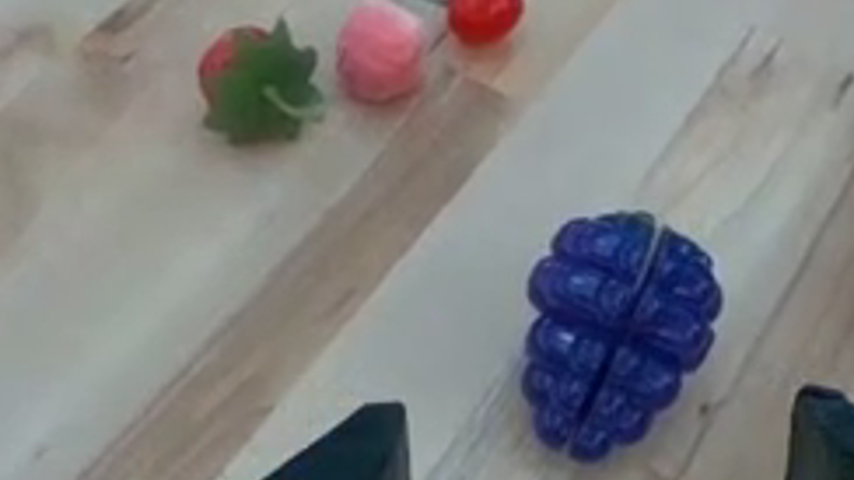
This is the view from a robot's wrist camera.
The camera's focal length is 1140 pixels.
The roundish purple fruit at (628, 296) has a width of 0.04 m.
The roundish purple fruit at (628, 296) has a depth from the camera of 0.28 m.
